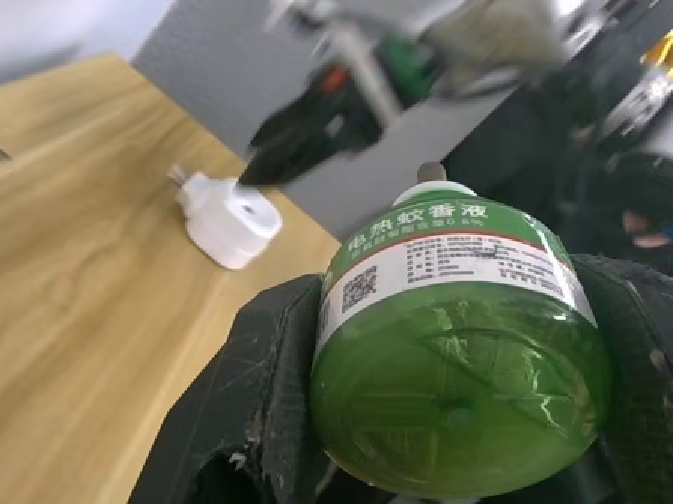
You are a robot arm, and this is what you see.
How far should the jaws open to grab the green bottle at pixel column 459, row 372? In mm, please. about 38 mm
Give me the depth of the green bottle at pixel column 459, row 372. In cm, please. about 7.2 cm
